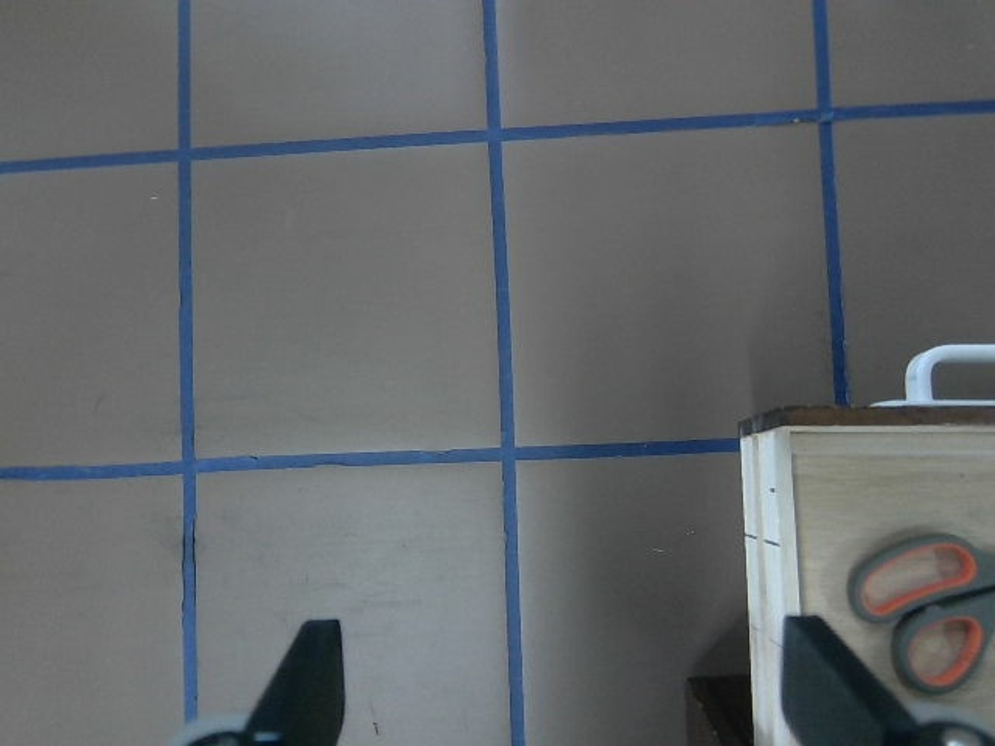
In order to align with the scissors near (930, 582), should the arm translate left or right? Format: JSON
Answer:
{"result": "right"}
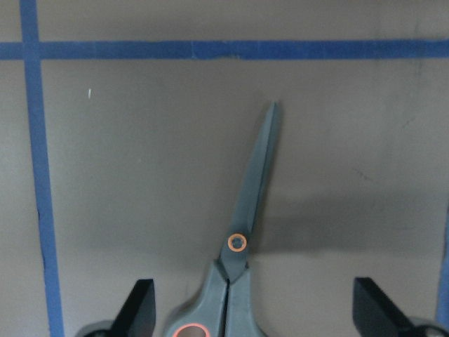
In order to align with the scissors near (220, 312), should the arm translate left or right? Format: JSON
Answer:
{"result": "left"}
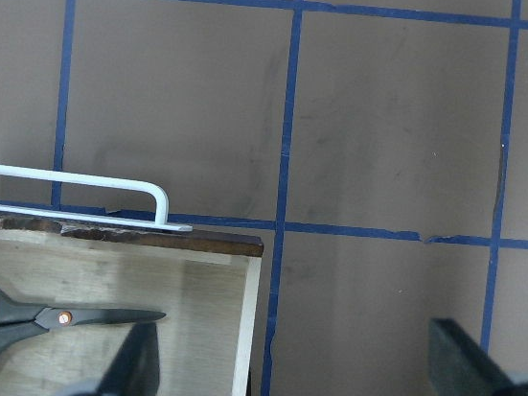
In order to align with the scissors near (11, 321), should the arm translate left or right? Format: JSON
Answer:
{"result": "left"}
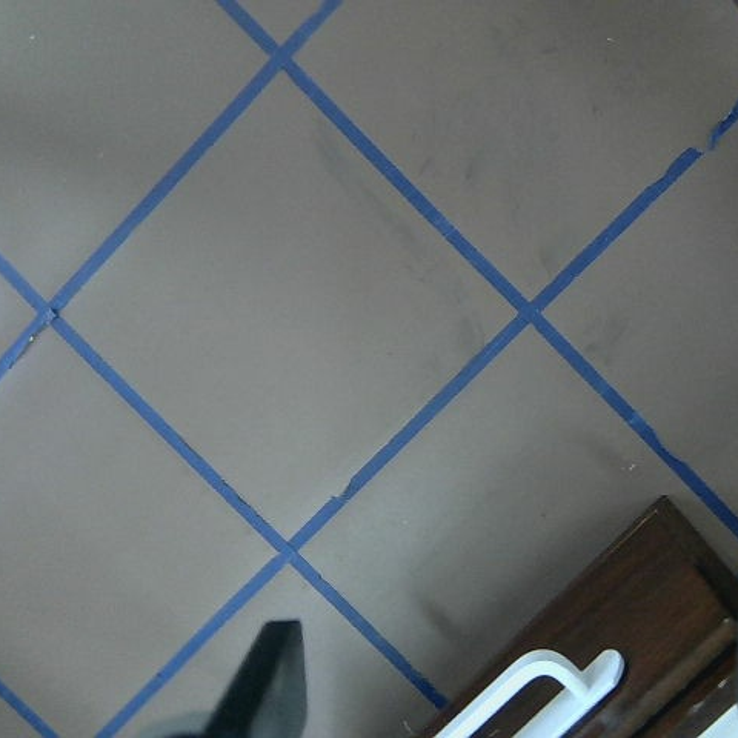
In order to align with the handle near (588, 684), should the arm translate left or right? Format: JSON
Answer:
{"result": "right"}
